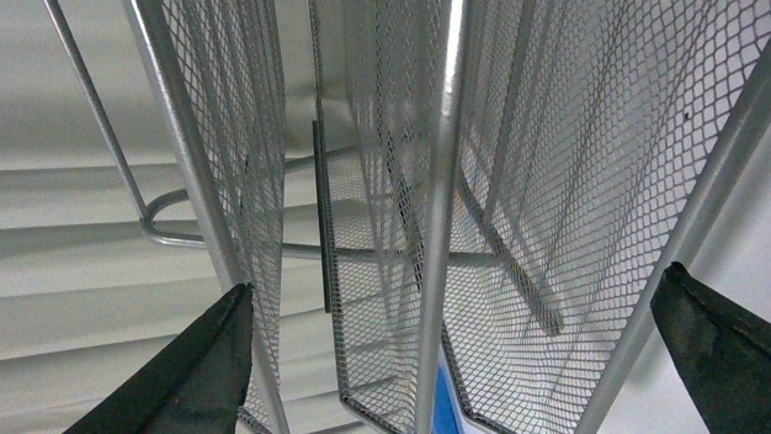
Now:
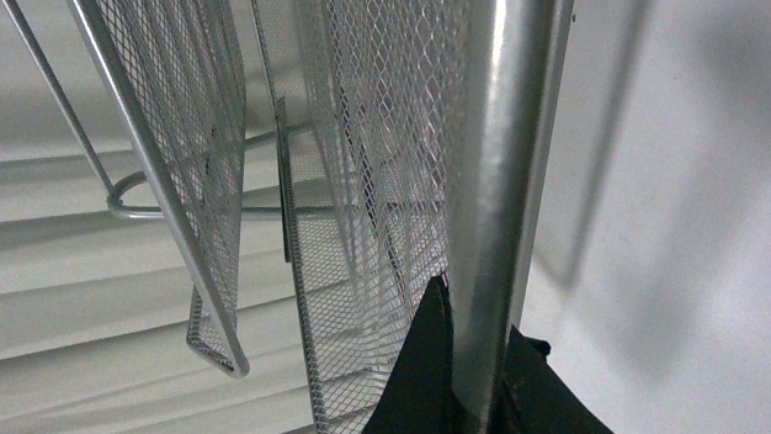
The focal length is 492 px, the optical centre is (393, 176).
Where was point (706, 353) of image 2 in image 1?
out of view
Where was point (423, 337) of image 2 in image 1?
on the gripper
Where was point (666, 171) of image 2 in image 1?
out of view
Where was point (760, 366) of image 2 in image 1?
out of view
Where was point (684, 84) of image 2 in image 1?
out of view
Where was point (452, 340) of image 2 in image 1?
on the gripper
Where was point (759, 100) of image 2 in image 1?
out of view
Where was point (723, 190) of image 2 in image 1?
out of view
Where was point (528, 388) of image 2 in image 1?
on the gripper
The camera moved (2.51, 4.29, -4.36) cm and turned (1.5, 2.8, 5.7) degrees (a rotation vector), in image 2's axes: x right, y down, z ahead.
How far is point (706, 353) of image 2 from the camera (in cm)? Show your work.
Match in image 1: out of view, so can't triangulate
Depth by eye ≈ 13.5 cm
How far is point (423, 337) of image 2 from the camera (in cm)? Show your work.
Match in image 1: it moves with the camera, so can't triangulate
Depth by eye ≈ 7.6 cm
